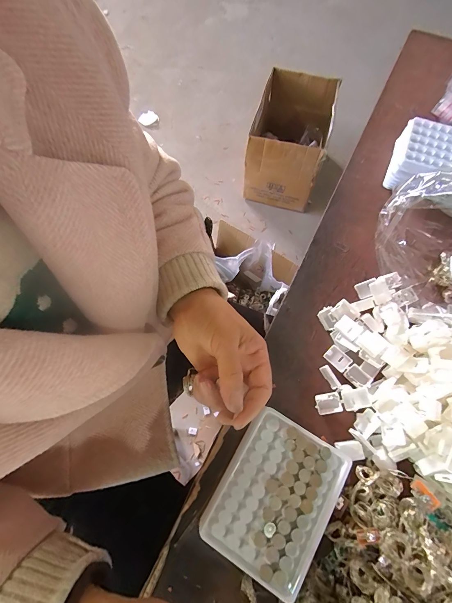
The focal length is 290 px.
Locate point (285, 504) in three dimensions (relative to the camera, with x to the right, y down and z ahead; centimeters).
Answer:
(5.6, 18.9, 27.2)

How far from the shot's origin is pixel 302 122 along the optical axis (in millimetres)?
1165

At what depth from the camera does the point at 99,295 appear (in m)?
0.232

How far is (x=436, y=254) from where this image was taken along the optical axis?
381mm

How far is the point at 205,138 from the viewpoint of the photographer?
1438 mm

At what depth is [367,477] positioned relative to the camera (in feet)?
0.943

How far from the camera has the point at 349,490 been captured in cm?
29.3

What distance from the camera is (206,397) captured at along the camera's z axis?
26.5cm

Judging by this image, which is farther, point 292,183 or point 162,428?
point 292,183

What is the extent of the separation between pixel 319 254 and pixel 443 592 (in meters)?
0.344

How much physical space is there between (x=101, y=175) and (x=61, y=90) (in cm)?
5.4

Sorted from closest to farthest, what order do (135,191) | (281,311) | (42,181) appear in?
(42,181)
(135,191)
(281,311)

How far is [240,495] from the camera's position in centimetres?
27.7

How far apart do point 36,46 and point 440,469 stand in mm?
445

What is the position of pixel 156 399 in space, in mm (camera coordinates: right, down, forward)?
(-94, 131, 391)

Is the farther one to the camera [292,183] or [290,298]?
[292,183]

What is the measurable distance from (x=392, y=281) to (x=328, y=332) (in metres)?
0.106

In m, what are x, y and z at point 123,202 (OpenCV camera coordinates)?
(-0.082, -0.080, 0.234)

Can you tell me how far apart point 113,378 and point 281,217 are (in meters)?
1.160

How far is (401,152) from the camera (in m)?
0.402

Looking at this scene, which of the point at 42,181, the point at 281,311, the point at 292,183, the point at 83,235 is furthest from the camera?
the point at 292,183

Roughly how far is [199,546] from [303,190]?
43.11 inches

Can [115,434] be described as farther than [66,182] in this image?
Yes
